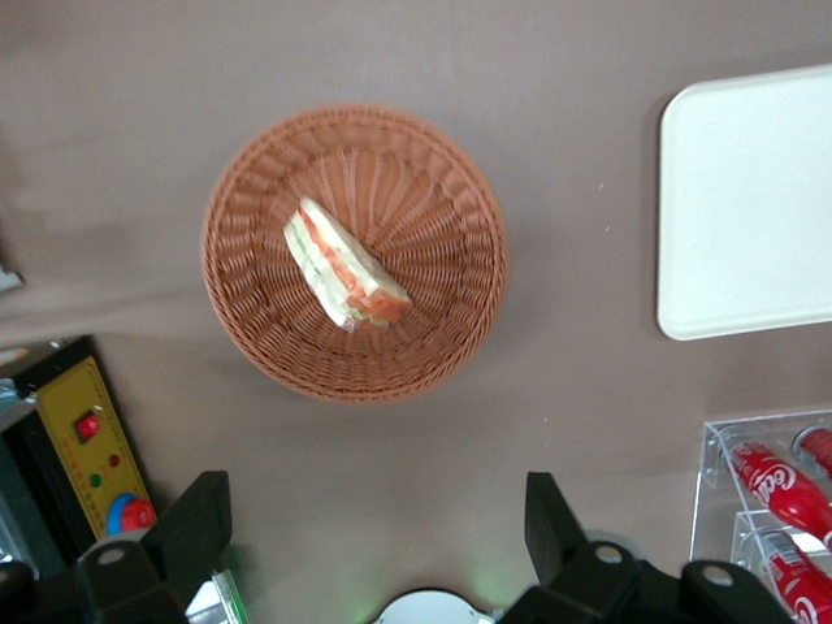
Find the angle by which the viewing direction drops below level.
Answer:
72 degrees
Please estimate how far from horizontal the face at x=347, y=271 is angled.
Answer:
53 degrees
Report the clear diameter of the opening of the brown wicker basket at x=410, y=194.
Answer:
27.4 cm
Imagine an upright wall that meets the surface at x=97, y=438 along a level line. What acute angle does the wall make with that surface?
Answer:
1 degree
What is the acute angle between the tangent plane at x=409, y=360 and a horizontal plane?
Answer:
56 degrees
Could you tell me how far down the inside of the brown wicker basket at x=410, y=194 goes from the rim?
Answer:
4.3 cm
